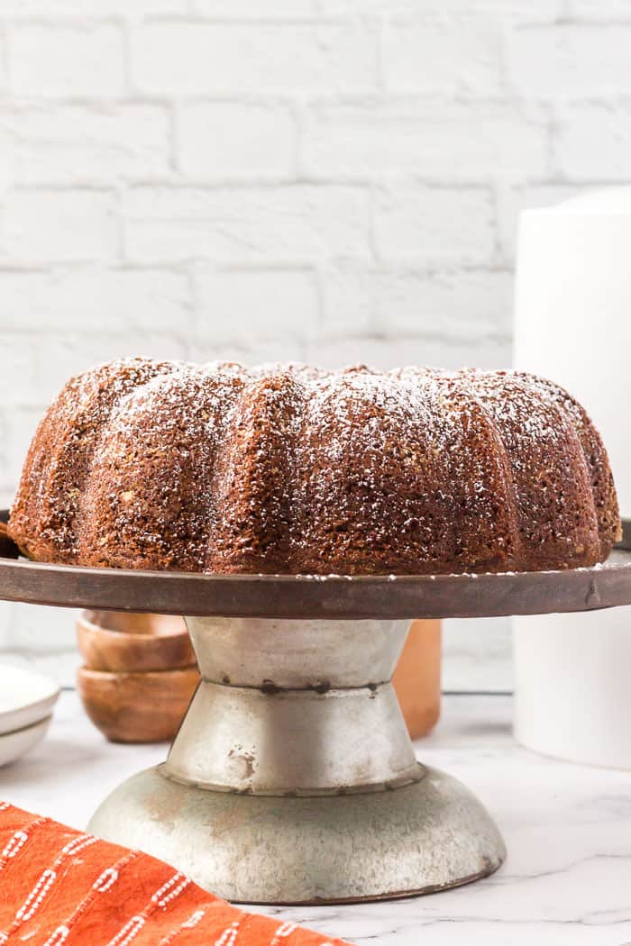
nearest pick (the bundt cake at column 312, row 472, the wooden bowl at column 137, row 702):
bundt cake
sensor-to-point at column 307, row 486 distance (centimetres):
81.7
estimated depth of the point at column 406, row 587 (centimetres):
76.7
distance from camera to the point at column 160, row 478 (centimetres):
82.2
